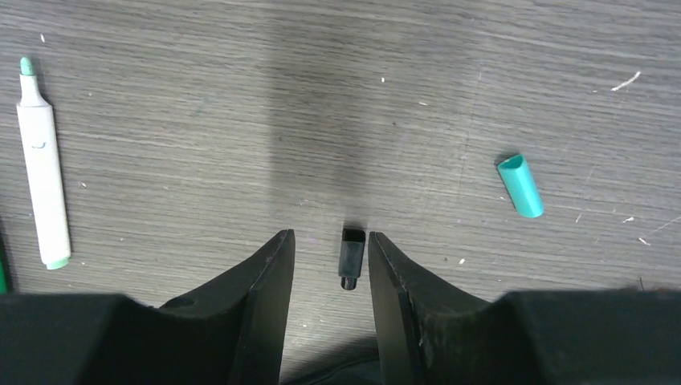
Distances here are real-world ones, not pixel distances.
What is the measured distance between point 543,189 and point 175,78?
0.185 meters

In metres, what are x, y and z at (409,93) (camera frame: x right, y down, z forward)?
(0.033, -0.047, 0.157)

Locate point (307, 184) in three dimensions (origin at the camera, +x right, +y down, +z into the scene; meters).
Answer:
(-0.014, -0.006, 0.177)

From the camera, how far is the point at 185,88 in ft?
0.522

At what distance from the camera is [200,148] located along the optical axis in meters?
0.171

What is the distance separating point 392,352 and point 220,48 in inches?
5.46

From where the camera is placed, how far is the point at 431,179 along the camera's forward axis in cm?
17.3

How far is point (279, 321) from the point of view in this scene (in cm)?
10.9

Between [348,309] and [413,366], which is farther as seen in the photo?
[348,309]

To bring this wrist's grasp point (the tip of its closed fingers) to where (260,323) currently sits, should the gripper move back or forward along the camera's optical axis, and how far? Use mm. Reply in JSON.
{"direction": "back", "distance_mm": 69}

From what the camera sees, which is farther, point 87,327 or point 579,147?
point 579,147

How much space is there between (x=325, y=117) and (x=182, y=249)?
0.111 meters

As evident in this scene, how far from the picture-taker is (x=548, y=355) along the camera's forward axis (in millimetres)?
31

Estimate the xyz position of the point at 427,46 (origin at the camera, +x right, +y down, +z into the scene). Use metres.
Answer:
(0.039, -0.065, 0.148)

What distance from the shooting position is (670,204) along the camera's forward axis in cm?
17.4

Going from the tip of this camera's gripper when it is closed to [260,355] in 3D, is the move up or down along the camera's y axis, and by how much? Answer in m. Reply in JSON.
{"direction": "down", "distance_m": 0.019}

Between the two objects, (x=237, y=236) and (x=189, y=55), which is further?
(x=237, y=236)

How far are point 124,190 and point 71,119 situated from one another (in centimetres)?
4.1

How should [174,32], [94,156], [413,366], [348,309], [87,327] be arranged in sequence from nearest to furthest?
1. [87,327]
2. [413,366]
3. [174,32]
4. [94,156]
5. [348,309]

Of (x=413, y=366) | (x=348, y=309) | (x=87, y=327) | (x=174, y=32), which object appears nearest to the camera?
(x=87, y=327)

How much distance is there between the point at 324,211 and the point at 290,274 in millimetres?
57

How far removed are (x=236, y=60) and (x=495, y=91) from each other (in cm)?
11.6

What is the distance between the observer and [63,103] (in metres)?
0.164

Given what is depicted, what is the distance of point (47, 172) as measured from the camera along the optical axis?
6.83 inches

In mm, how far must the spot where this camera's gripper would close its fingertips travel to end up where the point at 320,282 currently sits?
62

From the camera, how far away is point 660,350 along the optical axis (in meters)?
0.031

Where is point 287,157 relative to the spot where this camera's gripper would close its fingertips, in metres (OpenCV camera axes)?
(-0.021, -0.037, 0.022)
